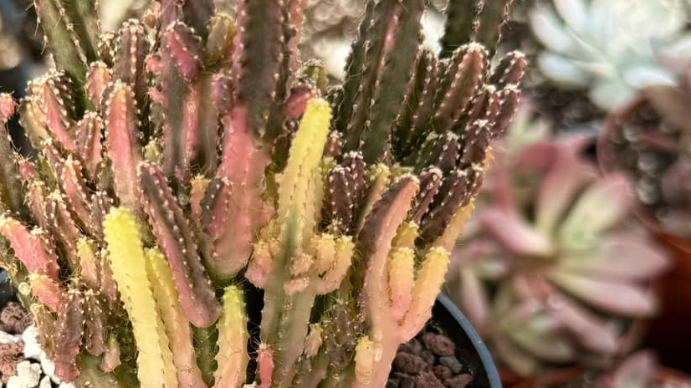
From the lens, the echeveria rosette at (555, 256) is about 0.432 m away.
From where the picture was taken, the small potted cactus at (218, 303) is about 0.256 m away.
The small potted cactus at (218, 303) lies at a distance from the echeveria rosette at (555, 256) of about 0.200 m.
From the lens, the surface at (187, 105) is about 0.242 m away.
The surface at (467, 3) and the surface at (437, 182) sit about 0.029 m from each other.
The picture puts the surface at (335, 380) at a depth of 0.270 m.
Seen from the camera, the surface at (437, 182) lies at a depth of 0.246 m.
